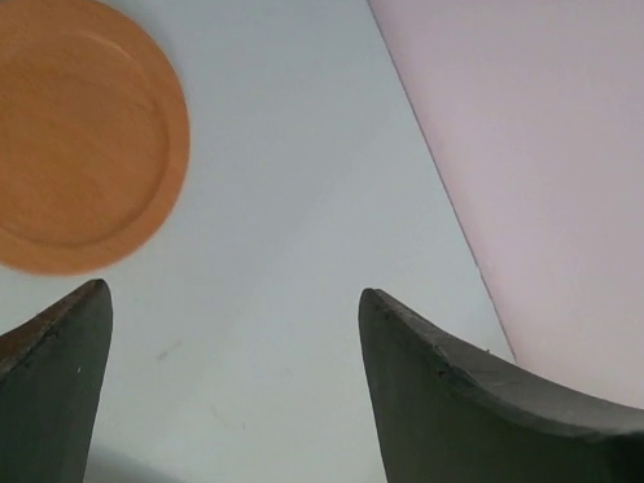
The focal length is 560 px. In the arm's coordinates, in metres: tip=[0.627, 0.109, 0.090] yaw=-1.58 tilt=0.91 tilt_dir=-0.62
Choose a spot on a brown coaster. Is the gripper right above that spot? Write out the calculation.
Brown coaster: pixel (51, 123)
Where the gripper would land: (119, 256)
Offset right in the image ≈ -0.022 m
Offset up in the image ≈ 0.049 m
Image right, in the arm's axes = (cos(yaw), sin(yaw)) = (cos(-1.58), sin(-1.58)) = (-0.009, -1.000)
Image up, in the arm's axes = (-sin(yaw), cos(yaw)) = (1.000, -0.009)
Move = offset right · image right + offset up · image up = -0.022 · (-0.009, -1.000) + 0.049 · (1.000, -0.009) = (0.049, 0.022) m
New position = tip + move = (0.627, 0.109) + (0.049, 0.022) = (0.676, 0.131) m
Distance to move = √(0.049² + 0.022²) = 0.054 m
Lined up (within 0.02 m)? 0.054 ≥ 0.02, so no
